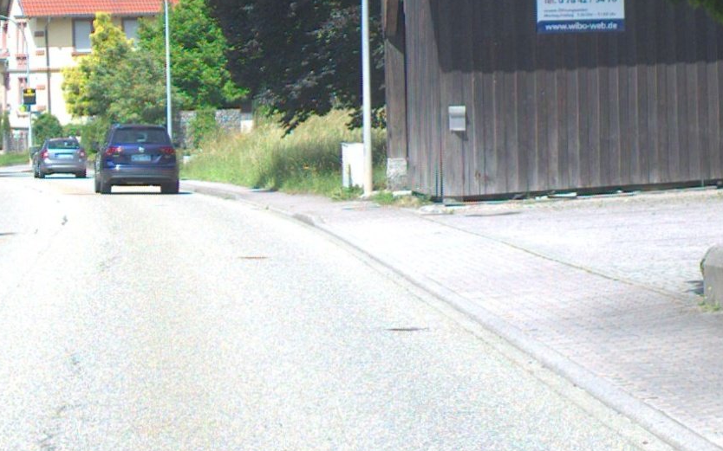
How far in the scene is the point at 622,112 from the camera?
146 feet

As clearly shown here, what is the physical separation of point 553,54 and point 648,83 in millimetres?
1471

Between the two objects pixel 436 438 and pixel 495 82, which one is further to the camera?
pixel 495 82

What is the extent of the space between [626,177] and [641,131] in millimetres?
723

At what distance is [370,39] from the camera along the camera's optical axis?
57.7 meters

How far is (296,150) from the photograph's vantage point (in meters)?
67.9

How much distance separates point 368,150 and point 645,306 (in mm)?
39600

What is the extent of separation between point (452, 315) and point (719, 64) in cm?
2172

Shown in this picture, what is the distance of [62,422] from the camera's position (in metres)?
15.0

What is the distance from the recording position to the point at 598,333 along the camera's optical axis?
20418 mm

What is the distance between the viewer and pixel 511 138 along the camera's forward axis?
4429cm

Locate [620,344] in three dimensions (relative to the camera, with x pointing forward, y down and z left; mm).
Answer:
(19656, 771, -1693)

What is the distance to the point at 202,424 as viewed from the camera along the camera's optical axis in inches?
591

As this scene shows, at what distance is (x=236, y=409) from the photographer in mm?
15753

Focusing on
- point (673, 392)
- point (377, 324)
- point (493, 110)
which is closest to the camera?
point (673, 392)

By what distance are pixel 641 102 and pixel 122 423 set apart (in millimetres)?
29977

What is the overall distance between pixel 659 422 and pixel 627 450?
4.02 feet

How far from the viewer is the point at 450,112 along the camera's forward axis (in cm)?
4620

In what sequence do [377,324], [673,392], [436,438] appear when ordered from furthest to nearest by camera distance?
[377,324] → [673,392] → [436,438]

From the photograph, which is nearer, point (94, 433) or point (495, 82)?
point (94, 433)

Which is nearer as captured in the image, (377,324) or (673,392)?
(673,392)

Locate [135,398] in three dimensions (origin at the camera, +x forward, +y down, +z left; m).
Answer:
(16.35, 0.95, 1.24)

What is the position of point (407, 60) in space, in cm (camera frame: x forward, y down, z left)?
(5757, -319, -88)
